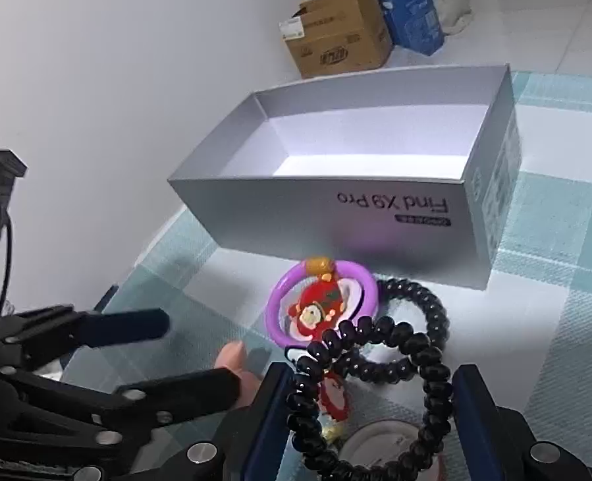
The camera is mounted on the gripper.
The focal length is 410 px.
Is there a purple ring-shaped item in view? Yes, there is a purple ring near the front of the box.
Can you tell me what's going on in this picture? Black gripper jaws are by a black beaded coil in front of an open silver box, with a purple ring and red charms nearby on a checked cloth.
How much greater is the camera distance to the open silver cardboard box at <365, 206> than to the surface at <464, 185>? 3.6 centimetres
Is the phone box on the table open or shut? Open at the top
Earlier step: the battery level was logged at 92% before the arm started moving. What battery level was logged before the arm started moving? 92%
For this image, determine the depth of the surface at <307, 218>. 19.0 centimetres
